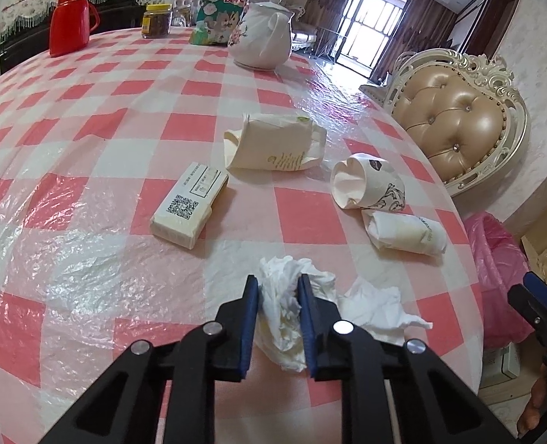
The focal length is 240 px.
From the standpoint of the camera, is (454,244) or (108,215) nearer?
(108,215)

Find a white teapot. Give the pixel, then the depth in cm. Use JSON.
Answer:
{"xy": [264, 42], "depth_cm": 34.3}

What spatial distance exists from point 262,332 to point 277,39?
0.452m

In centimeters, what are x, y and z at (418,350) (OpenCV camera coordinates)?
(4.7, 4.1, 5.9)

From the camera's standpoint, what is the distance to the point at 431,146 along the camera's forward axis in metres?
0.551

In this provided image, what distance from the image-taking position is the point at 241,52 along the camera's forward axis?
36.9 centimetres

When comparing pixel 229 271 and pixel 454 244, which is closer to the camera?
pixel 229 271

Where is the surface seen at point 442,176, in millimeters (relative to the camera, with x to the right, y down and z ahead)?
(469, -129, 539)

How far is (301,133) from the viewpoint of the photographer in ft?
0.665

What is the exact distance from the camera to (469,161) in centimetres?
45.5

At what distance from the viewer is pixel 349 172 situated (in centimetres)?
19.8

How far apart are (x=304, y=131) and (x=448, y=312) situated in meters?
0.220

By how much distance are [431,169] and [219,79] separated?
0.395 metres

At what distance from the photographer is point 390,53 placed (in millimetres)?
3563

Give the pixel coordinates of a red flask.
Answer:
(71, 18)

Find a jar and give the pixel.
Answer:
[157, 20]

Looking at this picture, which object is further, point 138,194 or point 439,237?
point 439,237

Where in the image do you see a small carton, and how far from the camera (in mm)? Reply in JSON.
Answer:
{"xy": [190, 206], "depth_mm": 152}

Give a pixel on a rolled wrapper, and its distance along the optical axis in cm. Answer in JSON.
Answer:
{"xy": [404, 233], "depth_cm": 18.1}

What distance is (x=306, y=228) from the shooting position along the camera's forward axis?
18.9 cm

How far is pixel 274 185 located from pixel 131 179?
12.4cm

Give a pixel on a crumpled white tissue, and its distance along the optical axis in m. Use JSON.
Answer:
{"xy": [281, 319], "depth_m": 0.104}

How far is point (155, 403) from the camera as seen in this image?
0.166 ft
